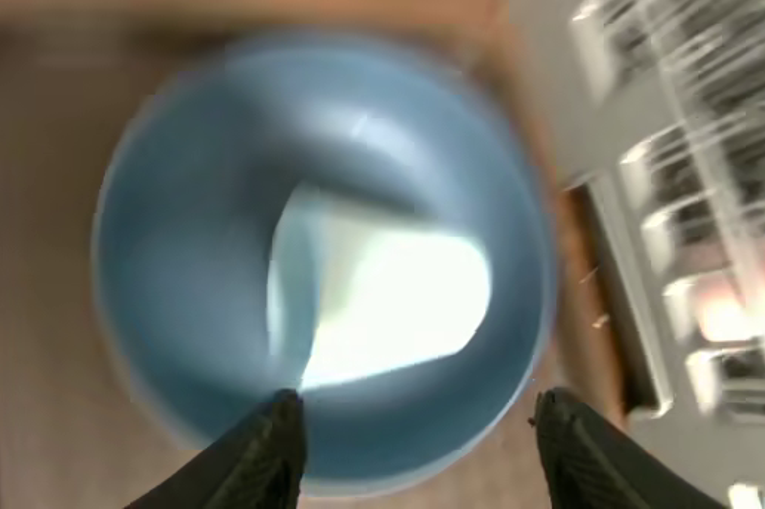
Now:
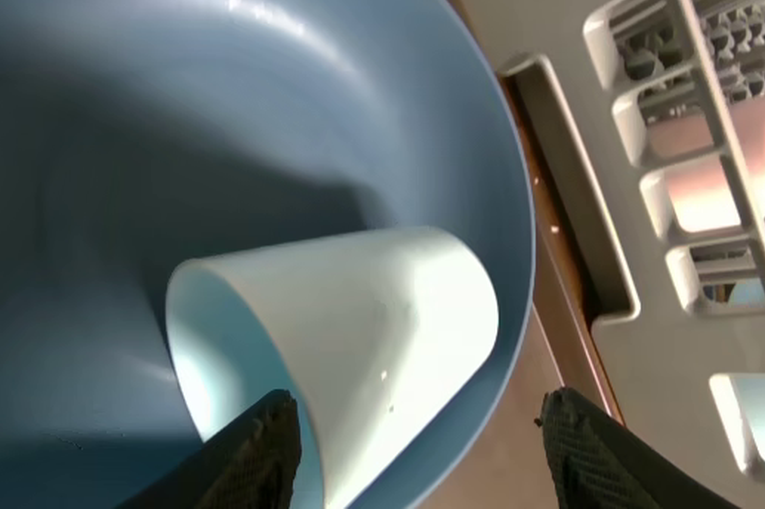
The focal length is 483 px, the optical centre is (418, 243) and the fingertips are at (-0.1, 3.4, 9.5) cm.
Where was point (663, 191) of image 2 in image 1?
[686, 301]
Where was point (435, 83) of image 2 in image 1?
[491, 189]
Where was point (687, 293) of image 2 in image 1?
[708, 398]
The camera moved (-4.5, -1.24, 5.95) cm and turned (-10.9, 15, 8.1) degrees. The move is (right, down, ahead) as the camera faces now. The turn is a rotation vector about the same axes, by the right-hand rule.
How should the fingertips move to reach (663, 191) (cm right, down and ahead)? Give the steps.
Same point in image 1: (686, 301)
Lens distortion: small
Without the rotation = (686, 301) rotated by (10.9, -15, -8.1) degrees = (538, 181)
Disparity in x = 538 - 663 = -125 px
Pixels from centre = 538 - 418 = 120 px
Depth = (focal length × move right - pixels from centre × move ahead) / disparity = (483 × (-4.5) - 120 × 5.95) / (-125) = (-2173.5 - 714) / (-125) = -2887.5 / (-125) = 23.1 cm
Right of the camera = (x - centre x) × depth / focal length = (663 - 418) × 23.1 / 483 = 11.7 cm
Down from the camera = (y - centre y) × depth / focal length = (191 - 243) × 23.1 / 483 = -2.5 cm
Offset = (right, down, depth) - fingertips = (11.7, -2.5, 23.1) - (-0.1, 3.4, 9.5) = (11.8, -5.9, 13.6) cm
Between the fingers? no
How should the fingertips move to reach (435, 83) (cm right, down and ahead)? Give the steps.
Same point in image 1: (491, 189)
Lens distortion: small
Without the rotation = (491, 189) rotated by (10.9, -15, -8.1) degrees = (349, 92)
Disparity in x = 349 - 435 = -86 px
Pixels from centre = 349 - 418 = -69 px
Depth = (focal length × move right - pixels from centre × move ahead) / disparity = (483 × (-4.5) - (-69) × 5.95) / (-86) = (-2173.5 - (-410.55)) / (-86) = -1762.95 / (-86) = 20.5 cm
Right of the camera = (x - centre x) × depth / focal length = (435 - 418) × 20.5 / 483 = 0.7 cm
Down from the camera = (y - centre y) × depth / focal length = (83 - 243) × 20.5 / 483 = -6.8 cm
Offset = (right, down, depth) - fingertips = (0.7, -6.8, 20.5) - (-0.1, 3.4, 9.5) = (0.8, -10.2, 11.0) cm
Between the fingers? no
